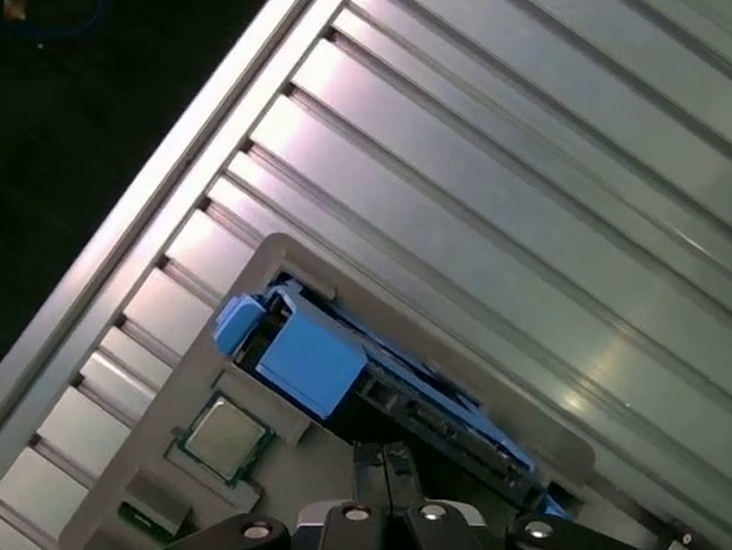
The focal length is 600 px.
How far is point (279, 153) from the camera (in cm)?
33.8
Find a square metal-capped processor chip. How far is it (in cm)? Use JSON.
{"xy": [225, 441], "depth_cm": 30.9}
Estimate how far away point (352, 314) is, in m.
0.320
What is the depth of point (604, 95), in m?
0.343
